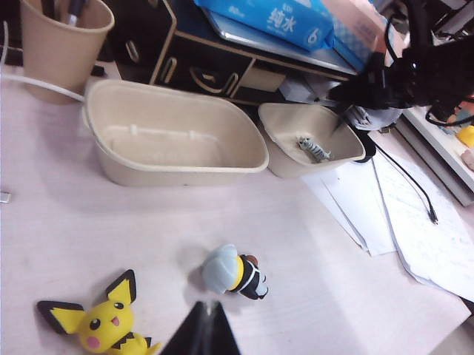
Looking through the camera, the striped bee doll at pixel (235, 271) is about 27 cm away.
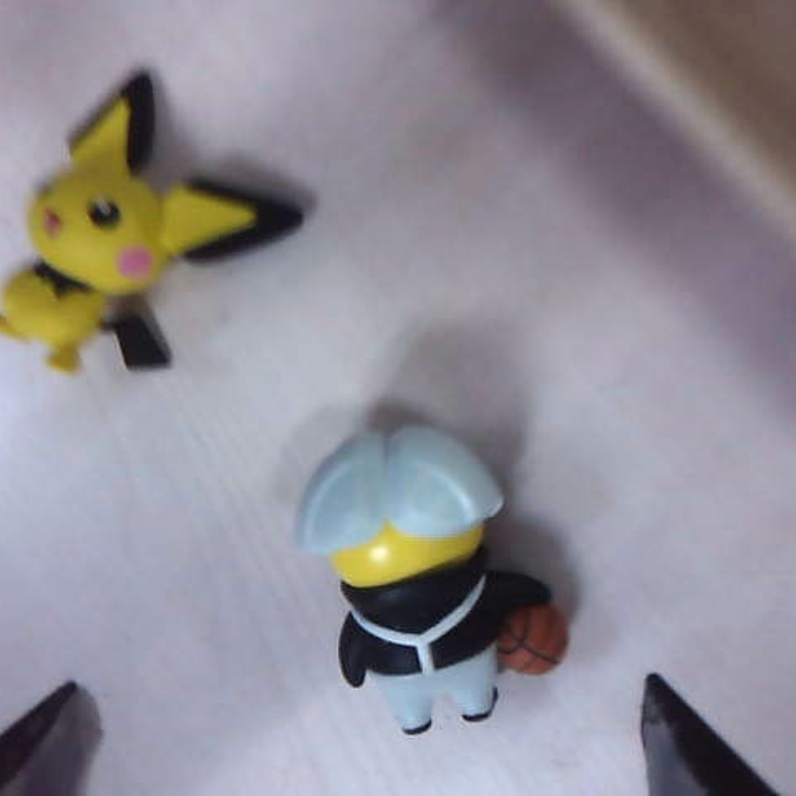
Looking through the camera, the bee-like doll at pixel (415, 572) is about 14 cm away.
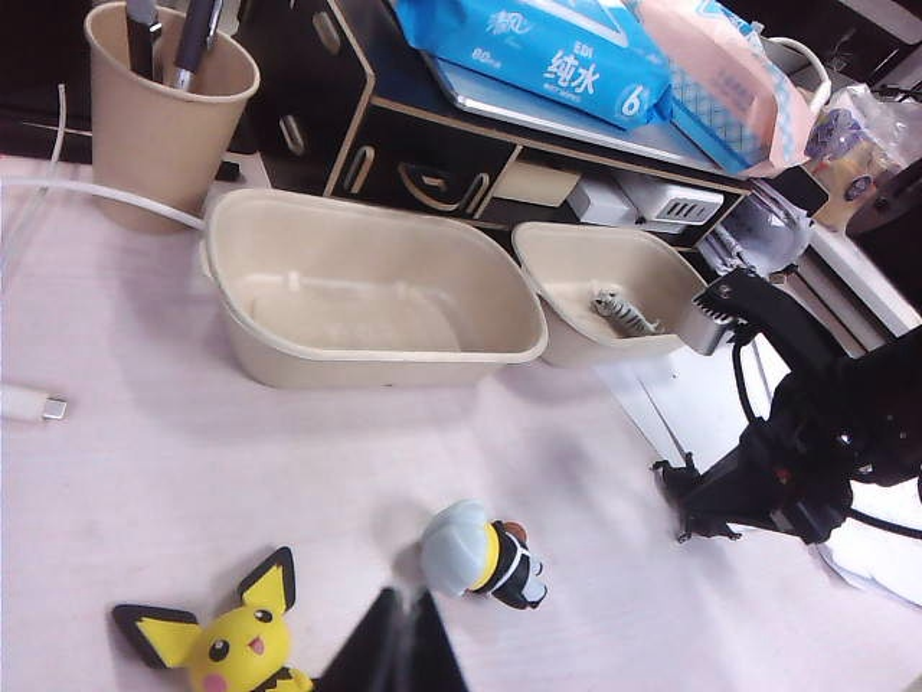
Looking through the camera, the tiny whitish-grey doll at pixel (623, 309) is about 51 cm away.
